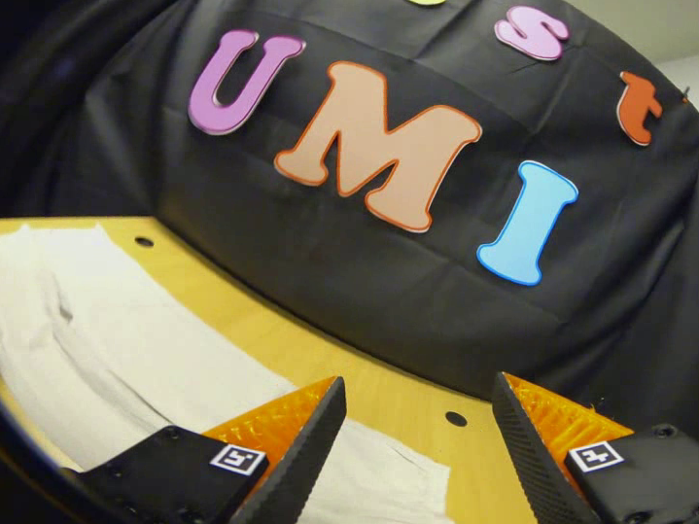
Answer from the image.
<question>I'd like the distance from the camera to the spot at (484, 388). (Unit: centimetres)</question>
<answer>73.9</answer>
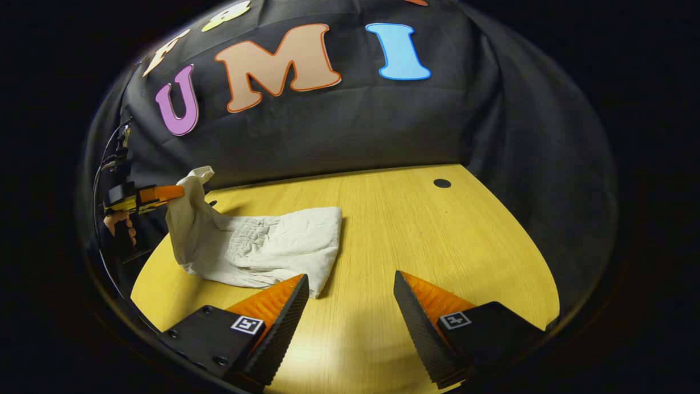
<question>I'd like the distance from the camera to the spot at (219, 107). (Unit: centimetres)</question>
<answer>42.3</answer>
